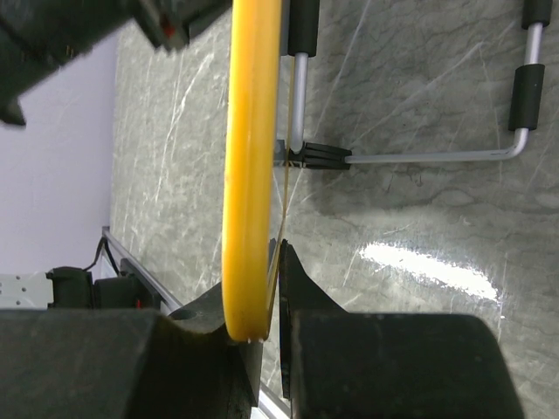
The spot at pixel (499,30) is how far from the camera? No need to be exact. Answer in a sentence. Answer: The distance between the lens and the spot at pixel (499,30) is 16 cm.
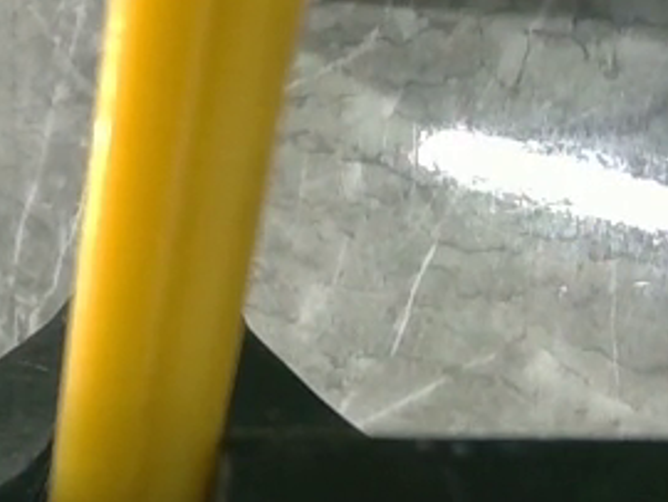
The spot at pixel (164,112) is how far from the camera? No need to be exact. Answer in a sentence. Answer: The distance between the lens and the spot at pixel (164,112) is 5 cm.
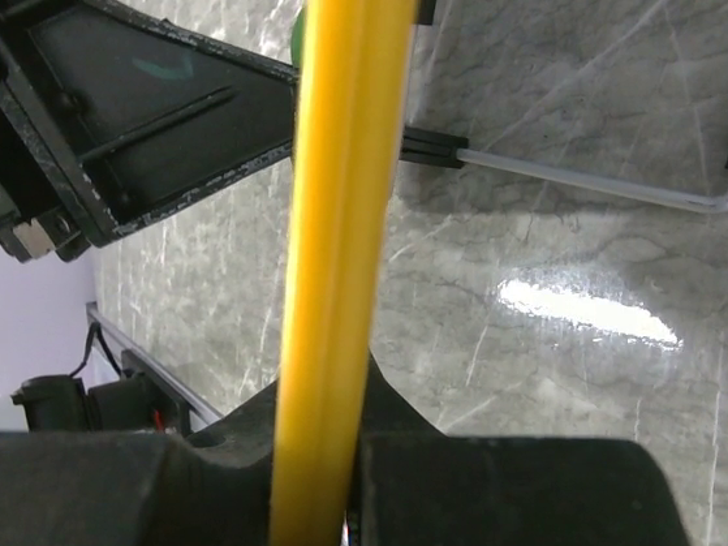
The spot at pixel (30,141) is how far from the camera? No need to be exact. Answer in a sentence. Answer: The distance between the lens and the spot at pixel (30,141) is 13 cm.
